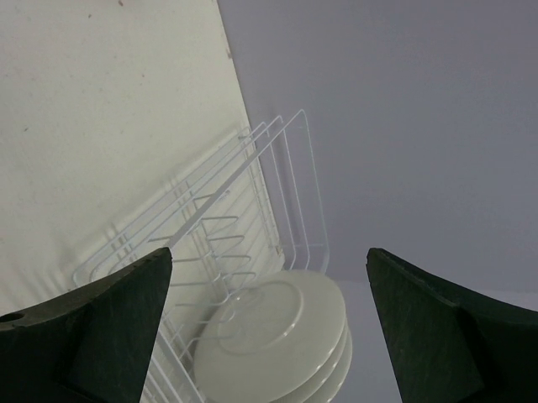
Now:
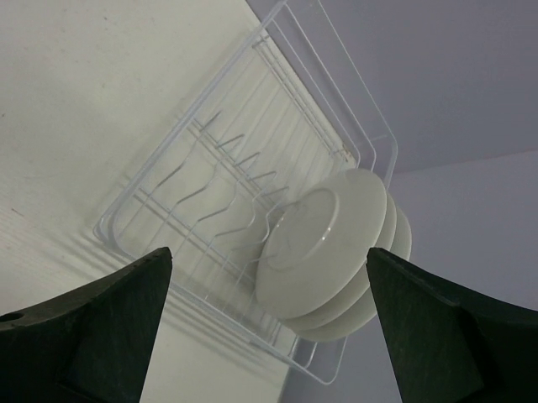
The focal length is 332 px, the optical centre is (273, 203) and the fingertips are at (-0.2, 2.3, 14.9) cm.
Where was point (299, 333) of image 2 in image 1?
out of view
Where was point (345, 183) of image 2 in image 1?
[307, 282]
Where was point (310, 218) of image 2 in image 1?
[269, 309]
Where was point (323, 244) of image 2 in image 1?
[286, 337]
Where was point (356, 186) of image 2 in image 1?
[317, 287]
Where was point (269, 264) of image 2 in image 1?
[221, 345]
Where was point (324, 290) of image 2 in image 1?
[284, 383]
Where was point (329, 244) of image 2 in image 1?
[292, 339]
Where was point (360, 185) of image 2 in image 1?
[321, 287]
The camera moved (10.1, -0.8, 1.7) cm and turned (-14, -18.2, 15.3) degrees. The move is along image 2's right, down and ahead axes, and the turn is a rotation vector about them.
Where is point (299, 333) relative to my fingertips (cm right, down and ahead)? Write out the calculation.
Same point in image 1: out of view, so can't triangulate
Estimated depth: about 35.5 cm
Right of the camera: about 2.9 cm
Down from the camera: about 14.0 cm
Offset = (right, down, depth) - fingertips = (2.9, 14.0, 35.5) - (-0.2, 2.3, 14.9) = (3.1, 11.7, 20.6) cm
Between the fingers? no
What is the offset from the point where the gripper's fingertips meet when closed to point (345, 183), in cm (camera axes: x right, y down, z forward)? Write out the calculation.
Same point in image 1: (307, 282)
Lens distortion: small
Corrected for the turn = (307, 282) rotated by (14, 18.2, -15.3) degrees = (429, 176)
Parallax in x = 429 - 345 = 84 px
Pixels from centre = 429 - 273 = 156 px
Depth = (focal length * move right - pixels from centre * move ahead) / parallax = (332 * 10.1 - 156 * 1.7) / 84 = (3353.2 - 265.2) / 84 = 3088 / 84 = 36.8 cm
Right of the camera = (x - centre x) * depth / focal length = (345 - 273) * 36.8 / 332 = 8.0 cm
Down from the camera = (y - centre y) * depth / focal length = (183 - 203) * 36.8 / 332 = -2.2 cm
Offset = (right, down, depth) - fingertips = (8.0, -2.2, 36.8) - (-0.2, 2.3, 14.9) = (8.2, -4.5, 21.9) cm
Between the fingers? no
